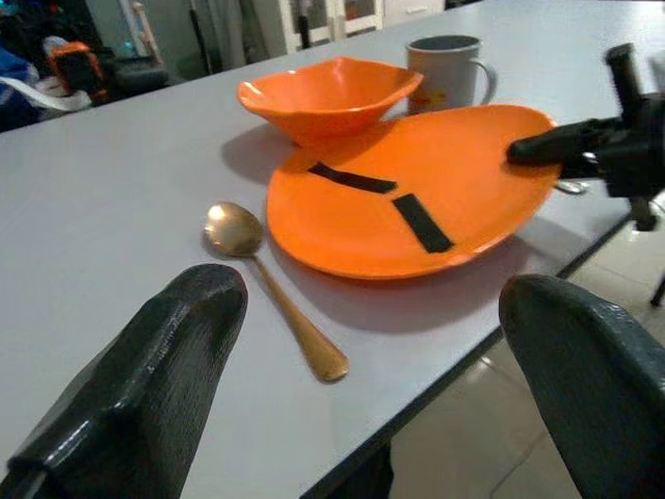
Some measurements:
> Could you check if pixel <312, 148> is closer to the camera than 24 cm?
No.
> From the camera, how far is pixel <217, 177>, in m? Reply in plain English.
The z-distance from the camera to pixel <217, 177> is 0.392 m.
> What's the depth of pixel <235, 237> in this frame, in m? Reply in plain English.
Pixel <235, 237> lies at roughly 0.304 m from the camera.
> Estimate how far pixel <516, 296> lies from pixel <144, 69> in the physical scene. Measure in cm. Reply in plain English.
The 3D distance between pixel <144, 69> and pixel <516, 296> comes to 84.4 cm.
